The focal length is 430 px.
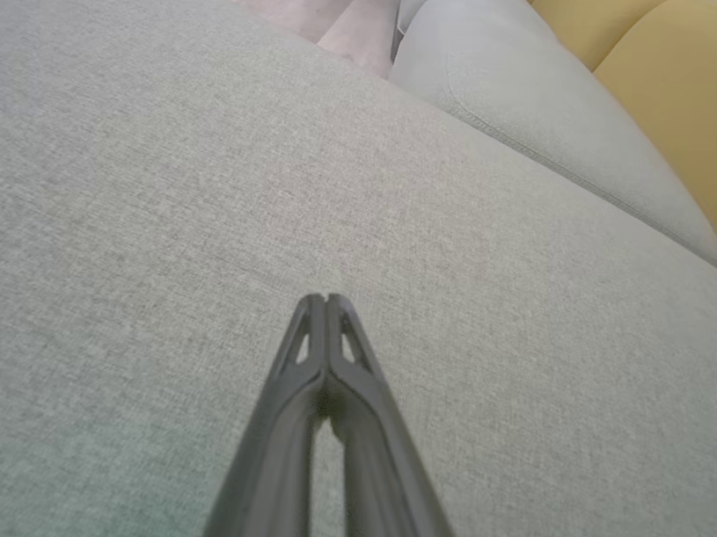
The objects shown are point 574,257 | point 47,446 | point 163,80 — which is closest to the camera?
point 47,446

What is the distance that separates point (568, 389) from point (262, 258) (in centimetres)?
15.7

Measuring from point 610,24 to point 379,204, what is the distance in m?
1.735

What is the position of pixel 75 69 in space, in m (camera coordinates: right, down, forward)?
(-0.142, -0.100, 0.202)

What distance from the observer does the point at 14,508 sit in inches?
3.92

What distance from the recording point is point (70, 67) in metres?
0.202

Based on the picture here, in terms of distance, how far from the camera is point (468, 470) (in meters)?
0.163

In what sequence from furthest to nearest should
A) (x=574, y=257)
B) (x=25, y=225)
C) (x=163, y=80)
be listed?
(x=574, y=257) > (x=163, y=80) > (x=25, y=225)

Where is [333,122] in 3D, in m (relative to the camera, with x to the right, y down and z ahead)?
(-0.016, -0.094, 0.278)

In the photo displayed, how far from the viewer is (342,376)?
0.253ft

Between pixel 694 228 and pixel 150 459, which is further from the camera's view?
pixel 694 228

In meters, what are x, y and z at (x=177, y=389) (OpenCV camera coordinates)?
(-0.058, 0.039, 0.133)

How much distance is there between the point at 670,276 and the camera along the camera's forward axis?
14.21 inches

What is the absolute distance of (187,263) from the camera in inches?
6.33

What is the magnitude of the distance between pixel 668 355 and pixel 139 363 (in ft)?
0.963

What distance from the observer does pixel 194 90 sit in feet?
0.766

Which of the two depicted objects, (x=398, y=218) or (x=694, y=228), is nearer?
(x=398, y=218)

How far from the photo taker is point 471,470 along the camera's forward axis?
0.535 feet

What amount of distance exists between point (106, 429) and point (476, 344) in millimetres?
153

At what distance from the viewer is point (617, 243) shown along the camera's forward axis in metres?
0.355

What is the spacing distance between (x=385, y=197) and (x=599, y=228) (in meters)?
0.212

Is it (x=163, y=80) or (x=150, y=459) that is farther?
(x=163, y=80)

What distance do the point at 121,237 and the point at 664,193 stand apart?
0.793 meters
